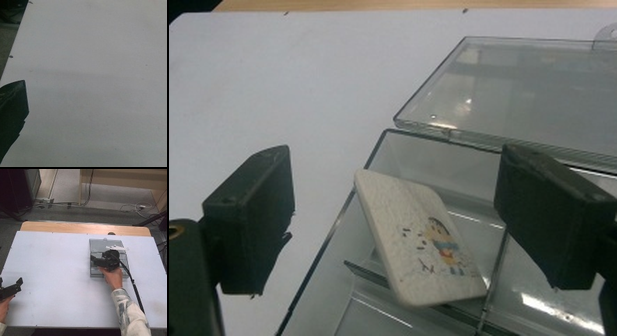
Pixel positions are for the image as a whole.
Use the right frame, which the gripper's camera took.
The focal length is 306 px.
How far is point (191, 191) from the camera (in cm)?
22.2
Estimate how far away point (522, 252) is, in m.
0.138
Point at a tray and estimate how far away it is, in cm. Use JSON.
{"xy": [413, 168], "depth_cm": 15.9}
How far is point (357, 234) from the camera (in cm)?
13.7
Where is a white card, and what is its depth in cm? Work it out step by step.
Location: (416, 237)
Edges: (398, 178), (444, 303)
Apparent size = √((444 - 398)² + (303 - 178)²) = 133 px
Physical size ≈ 5.5 cm
Depth = focal length · physical size / apparent size = 306 · 5.5 / 133 = 12.7 cm
